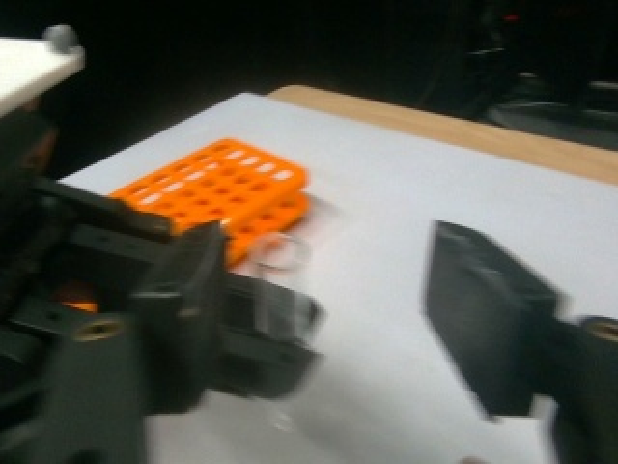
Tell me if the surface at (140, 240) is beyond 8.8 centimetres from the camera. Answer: yes
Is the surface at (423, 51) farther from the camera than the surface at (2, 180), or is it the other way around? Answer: the surface at (423, 51)
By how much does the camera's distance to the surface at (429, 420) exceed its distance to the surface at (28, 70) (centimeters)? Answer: 12.6 centimetres
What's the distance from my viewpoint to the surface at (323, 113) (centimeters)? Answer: 55.3 centimetres
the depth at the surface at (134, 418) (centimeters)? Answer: 5.0 centimetres
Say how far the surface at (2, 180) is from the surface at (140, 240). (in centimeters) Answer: 5.1 centimetres
